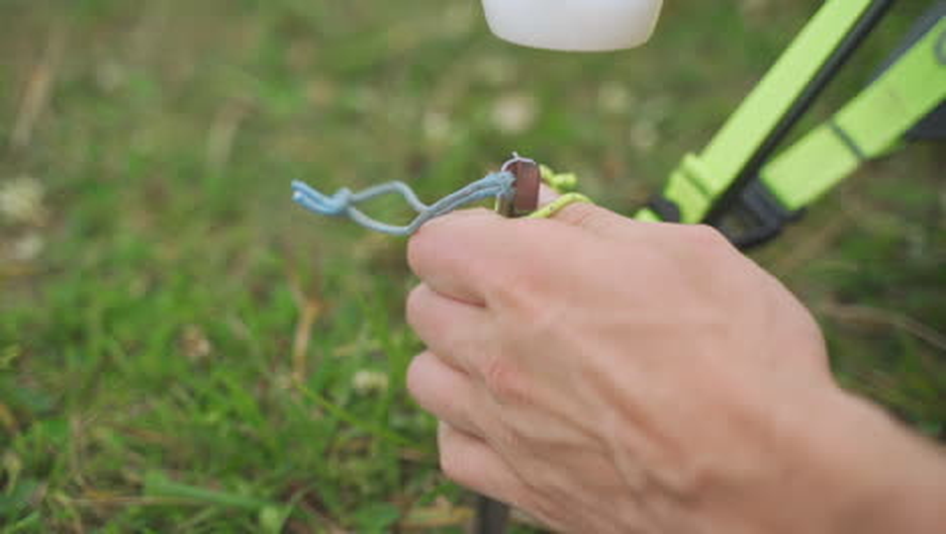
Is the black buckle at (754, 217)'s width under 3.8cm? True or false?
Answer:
true
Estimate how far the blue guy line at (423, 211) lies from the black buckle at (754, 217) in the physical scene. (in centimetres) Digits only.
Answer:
15.5
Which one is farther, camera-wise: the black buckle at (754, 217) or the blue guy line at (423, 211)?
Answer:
black buckle
